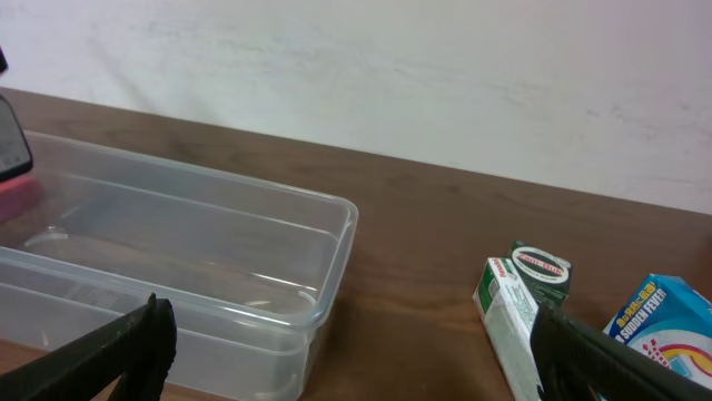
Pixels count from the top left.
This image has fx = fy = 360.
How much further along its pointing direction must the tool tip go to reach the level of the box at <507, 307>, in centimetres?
~15.0 centimetres
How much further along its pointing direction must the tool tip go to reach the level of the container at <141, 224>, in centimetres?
~22.3 centimetres
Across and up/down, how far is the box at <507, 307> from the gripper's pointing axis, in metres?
right: 0.121 metres / down: 0.124 metres
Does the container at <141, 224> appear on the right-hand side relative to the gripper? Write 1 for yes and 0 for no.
0
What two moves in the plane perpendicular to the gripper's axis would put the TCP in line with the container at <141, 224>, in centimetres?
left: 19.9 centimetres / down: 9.0 centimetres
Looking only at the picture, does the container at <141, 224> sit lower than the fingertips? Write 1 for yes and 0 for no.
0
